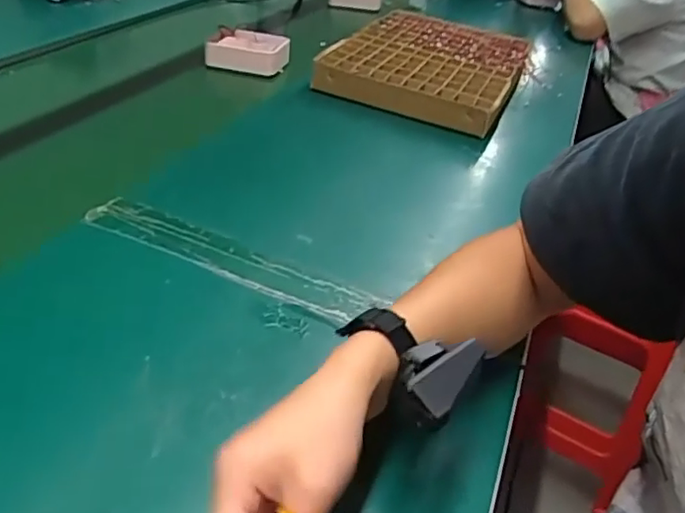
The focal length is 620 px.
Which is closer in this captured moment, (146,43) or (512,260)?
(512,260)

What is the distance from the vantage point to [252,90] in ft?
3.306

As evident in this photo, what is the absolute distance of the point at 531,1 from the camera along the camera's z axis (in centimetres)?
160.1

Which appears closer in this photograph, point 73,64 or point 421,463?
point 421,463

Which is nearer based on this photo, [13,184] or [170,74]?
[13,184]

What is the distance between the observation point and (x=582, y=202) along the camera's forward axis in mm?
372

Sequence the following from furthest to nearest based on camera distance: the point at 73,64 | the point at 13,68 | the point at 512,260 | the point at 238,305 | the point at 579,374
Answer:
the point at 579,374
the point at 73,64
the point at 13,68
the point at 238,305
the point at 512,260

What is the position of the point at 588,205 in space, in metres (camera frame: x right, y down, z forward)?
(0.147, -0.030, 0.368)

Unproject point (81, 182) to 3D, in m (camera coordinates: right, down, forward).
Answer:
(-0.349, -0.098, 0.827)

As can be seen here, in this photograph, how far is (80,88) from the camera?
1.157 metres

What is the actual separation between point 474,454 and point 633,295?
16.5 cm

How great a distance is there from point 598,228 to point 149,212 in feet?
1.453

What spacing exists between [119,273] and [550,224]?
37.7 cm

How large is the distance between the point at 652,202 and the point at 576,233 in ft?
0.160

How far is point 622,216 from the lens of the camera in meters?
0.357

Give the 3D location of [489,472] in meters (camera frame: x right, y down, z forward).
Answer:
(0.107, 0.158, 0.453)

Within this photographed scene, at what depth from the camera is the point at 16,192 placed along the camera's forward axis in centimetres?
75.7

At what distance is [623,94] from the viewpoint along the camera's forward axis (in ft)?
5.063

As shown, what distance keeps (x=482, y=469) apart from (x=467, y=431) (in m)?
0.029

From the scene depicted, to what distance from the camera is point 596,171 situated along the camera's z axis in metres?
0.376

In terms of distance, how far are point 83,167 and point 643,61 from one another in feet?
4.146

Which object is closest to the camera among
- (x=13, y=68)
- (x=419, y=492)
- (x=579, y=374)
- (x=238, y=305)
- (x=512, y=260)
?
(x=419, y=492)

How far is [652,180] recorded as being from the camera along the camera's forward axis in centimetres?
34.0
